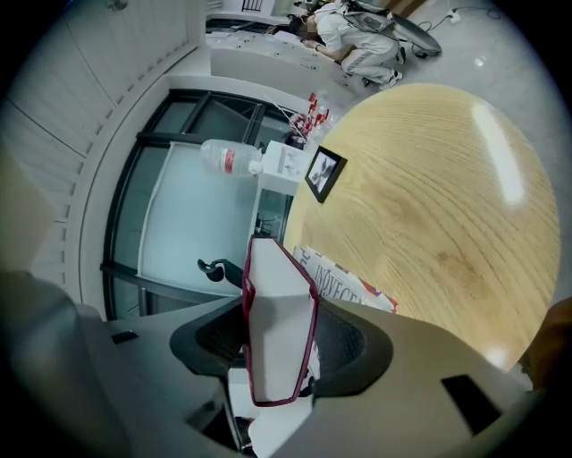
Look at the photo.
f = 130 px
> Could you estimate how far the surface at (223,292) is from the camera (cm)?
133
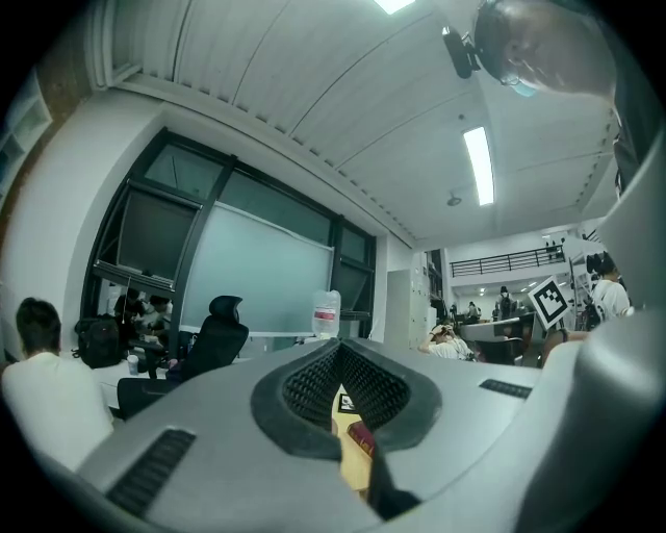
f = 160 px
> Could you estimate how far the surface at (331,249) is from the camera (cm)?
226
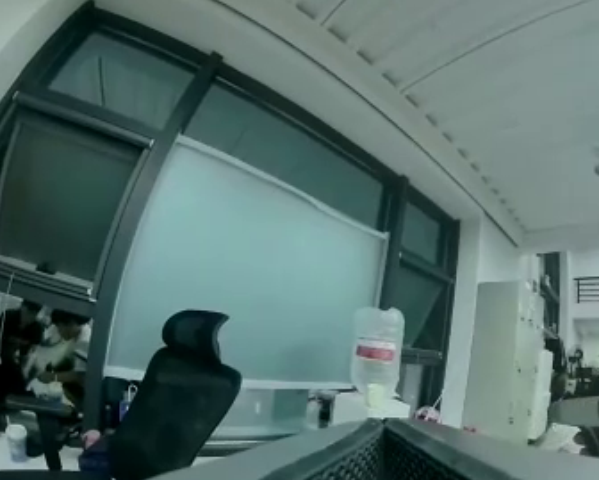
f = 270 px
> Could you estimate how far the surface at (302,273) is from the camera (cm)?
173
